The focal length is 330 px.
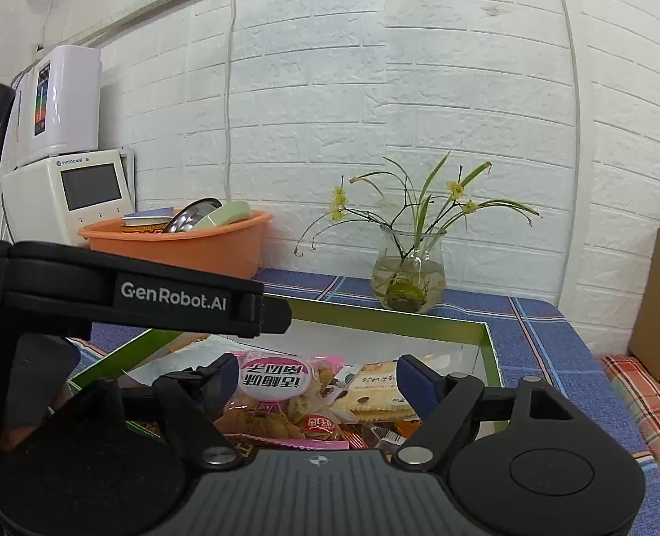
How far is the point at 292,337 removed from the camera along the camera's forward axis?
1.097ft

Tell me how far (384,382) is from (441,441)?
0.137 metres

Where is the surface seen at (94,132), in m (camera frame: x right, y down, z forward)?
(-0.572, -0.337, 0.619)

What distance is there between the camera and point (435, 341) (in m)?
0.292

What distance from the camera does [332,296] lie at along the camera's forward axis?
524 mm

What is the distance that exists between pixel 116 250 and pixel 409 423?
1.519 ft

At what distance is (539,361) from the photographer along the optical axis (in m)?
0.327

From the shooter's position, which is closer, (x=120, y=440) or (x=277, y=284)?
(x=120, y=440)

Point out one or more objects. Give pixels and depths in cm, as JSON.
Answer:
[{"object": "biscuit pack", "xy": [375, 391], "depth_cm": 18.6}, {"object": "pink bag", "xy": [285, 395], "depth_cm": 17.0}, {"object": "green box", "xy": [390, 326], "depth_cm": 30.1}, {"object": "white machine", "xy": [71, 186], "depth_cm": 54.8}]

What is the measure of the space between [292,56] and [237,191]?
29.0cm

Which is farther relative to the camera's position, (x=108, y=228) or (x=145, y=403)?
(x=108, y=228)

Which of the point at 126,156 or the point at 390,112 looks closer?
the point at 390,112

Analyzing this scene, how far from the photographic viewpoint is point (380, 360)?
1.027 ft

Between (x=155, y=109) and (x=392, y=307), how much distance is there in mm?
682

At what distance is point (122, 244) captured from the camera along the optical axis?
416mm

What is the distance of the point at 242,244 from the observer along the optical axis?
49.6cm

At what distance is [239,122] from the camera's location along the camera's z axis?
1.962 ft

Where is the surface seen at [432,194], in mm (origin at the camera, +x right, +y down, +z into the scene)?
(170, -123, 528)
